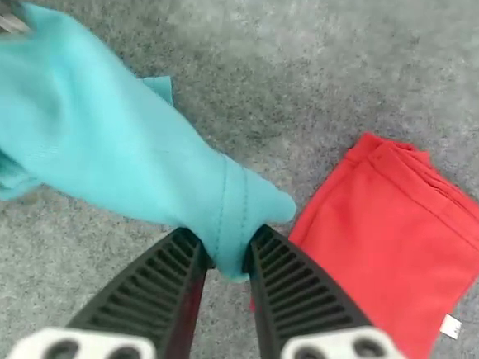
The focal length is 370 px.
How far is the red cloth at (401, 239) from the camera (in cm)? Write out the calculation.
True size ≈ 14.9 cm
Edge pixels: (333, 171), (459, 297)
Size in the image = √((459 − 333)² + (297 − 171)²) = 178 px
Depth = focal length × true size / size in the image = 370 × 14.9 / 178 = 31.0 cm
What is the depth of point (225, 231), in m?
0.13
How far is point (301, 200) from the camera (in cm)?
29.9
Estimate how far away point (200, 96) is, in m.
0.28
